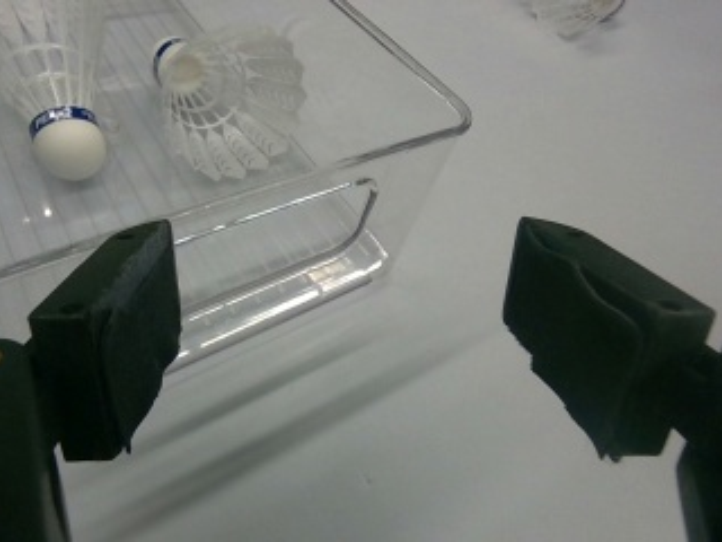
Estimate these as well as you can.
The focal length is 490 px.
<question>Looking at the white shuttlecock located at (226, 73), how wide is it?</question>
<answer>About 67 mm</answer>
